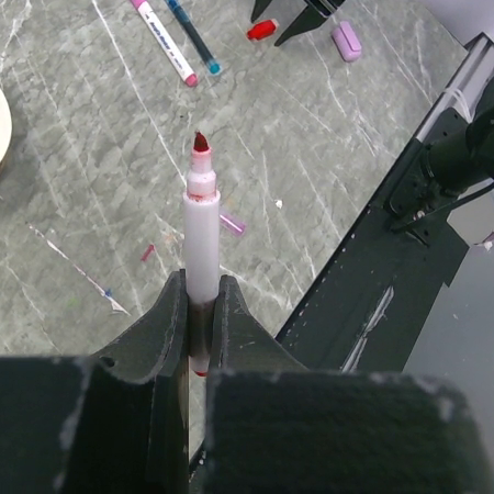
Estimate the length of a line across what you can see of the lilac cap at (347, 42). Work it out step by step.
Physical span: about 4.3 cm
Opposite edges: (339, 26), (356, 60)
Apparent span = sqrt((356 - 339)^2 + (60 - 26)^2) = 38 px
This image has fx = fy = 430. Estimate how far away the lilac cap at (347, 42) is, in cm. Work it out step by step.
Depth = focal length * physical span / apparent span = 430 * 4.3 / 38 = 48.7 cm
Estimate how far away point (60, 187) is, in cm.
34.0
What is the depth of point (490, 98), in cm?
40.7
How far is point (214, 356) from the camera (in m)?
0.08
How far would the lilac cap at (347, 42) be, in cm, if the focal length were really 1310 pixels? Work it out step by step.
Depth = focal length * physical span / apparent span = 1310 * 4.3 / 38 = 148.2 cm
